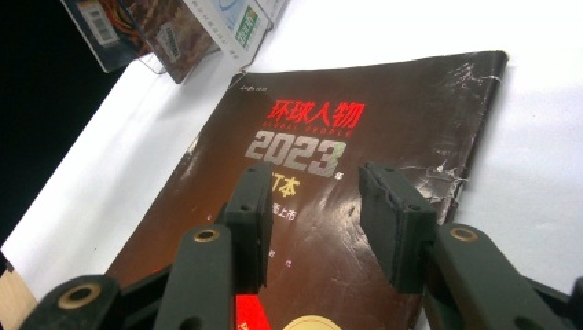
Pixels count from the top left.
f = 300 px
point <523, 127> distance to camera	4.8 in
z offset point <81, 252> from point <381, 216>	8.3 in
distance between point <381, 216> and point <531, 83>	4.1 in
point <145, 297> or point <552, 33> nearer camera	point <145, 297>
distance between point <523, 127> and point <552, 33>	2.0 in
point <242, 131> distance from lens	9.0 in
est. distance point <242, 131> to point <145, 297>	6.9 in
